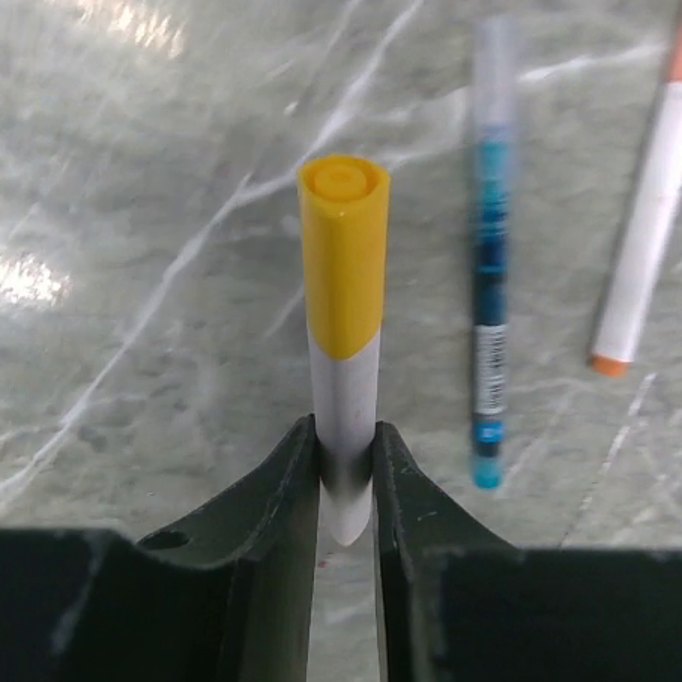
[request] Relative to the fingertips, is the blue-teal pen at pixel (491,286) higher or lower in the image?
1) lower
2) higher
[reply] 2
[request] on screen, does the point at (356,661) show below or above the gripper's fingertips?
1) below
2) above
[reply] 1
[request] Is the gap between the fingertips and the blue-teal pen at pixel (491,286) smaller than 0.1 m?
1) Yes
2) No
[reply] 1
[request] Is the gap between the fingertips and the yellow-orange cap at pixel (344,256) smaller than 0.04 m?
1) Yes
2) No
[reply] 2
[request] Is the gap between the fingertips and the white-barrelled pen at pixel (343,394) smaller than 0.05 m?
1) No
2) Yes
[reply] 2
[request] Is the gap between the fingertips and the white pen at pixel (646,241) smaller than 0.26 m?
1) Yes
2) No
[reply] 1
